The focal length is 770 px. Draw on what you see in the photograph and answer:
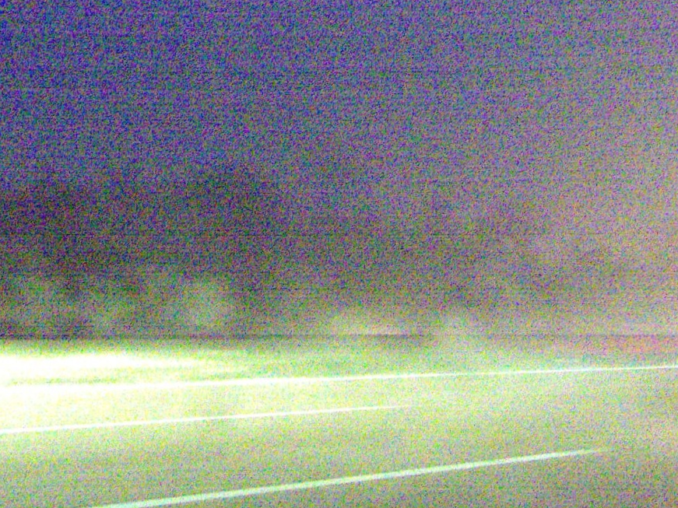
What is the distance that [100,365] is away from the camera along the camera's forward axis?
45.7 feet

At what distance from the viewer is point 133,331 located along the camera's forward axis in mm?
17402

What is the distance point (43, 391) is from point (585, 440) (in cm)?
833

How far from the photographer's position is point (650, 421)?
10.4 meters

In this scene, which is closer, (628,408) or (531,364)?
(628,408)

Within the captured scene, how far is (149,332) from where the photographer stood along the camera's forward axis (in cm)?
1768

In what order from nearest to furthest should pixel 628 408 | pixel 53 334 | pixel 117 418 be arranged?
pixel 117 418
pixel 628 408
pixel 53 334

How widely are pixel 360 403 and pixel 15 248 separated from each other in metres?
34.1

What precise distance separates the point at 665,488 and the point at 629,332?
17989mm

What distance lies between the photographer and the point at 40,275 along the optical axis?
40.2 meters

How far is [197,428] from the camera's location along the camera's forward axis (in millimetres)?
8863

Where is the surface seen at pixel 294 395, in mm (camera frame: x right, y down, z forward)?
(-701, 2102, 11737)

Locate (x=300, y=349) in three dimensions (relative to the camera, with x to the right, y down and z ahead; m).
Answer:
(-0.86, 2.01, 16.71)

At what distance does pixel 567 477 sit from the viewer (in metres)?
6.93

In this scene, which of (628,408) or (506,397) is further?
(506,397)

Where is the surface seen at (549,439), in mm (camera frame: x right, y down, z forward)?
(2339, 2011, 8732)

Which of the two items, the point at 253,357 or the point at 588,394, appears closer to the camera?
the point at 588,394

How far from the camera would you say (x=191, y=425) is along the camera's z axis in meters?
8.82

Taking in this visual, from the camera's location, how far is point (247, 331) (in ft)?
62.9

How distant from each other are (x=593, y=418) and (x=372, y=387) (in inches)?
155

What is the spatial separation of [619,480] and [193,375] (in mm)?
9301

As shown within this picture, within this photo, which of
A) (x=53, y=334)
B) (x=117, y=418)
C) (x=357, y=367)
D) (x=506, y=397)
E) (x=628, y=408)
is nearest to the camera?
(x=117, y=418)

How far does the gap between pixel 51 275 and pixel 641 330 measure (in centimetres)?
2966
